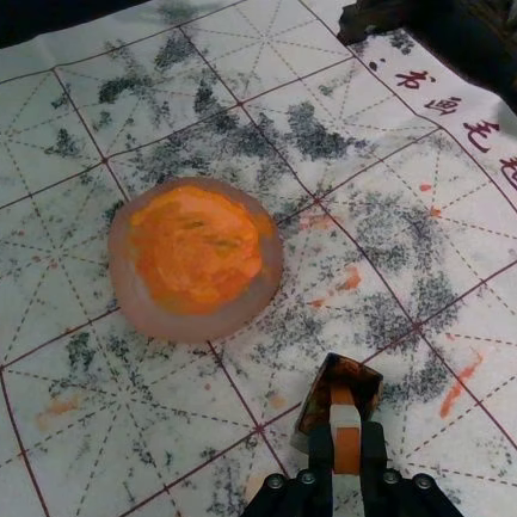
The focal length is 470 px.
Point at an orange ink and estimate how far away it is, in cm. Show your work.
Location: (195, 239)
Edge pixels: (142, 280), (250, 214)
Span in pixels = sqrt((250 - 142)^2 + (280 - 214)^2) = 127 px
Actual span: about 6.9 cm
Depth = focal length * actual span / span in pixels = 470 * 6.9 / 127 = 25.5 cm
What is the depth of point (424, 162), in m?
0.29
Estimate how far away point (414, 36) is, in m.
0.36
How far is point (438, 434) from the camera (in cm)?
23.0
